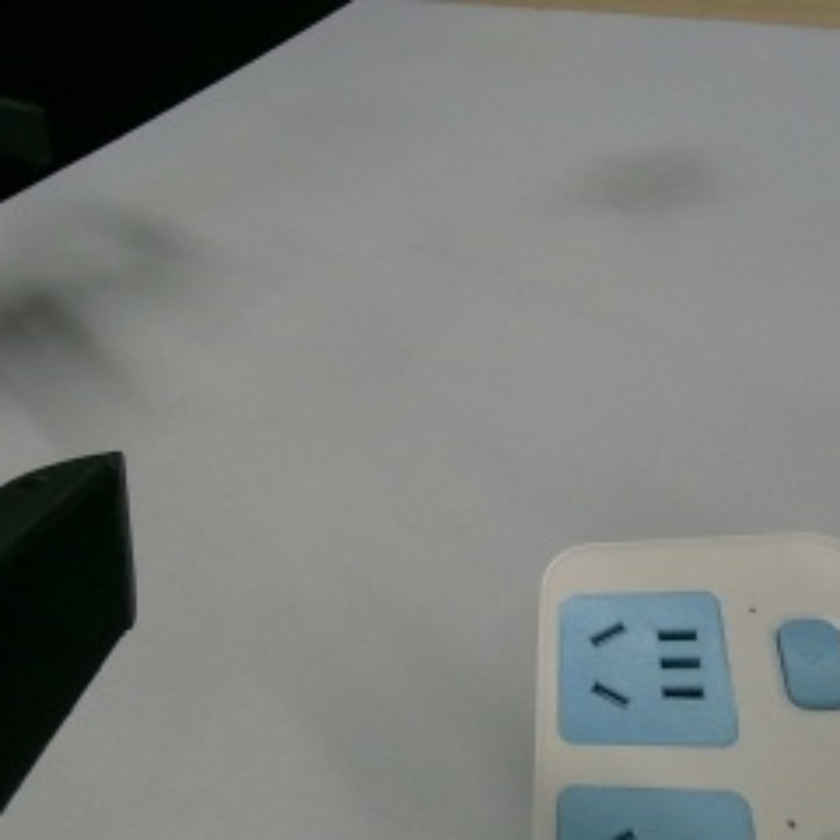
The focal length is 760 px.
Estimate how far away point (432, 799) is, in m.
0.180
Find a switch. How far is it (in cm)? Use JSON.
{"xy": [810, 663], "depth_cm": 14.8}
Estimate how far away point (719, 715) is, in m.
0.146
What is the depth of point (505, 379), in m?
0.272
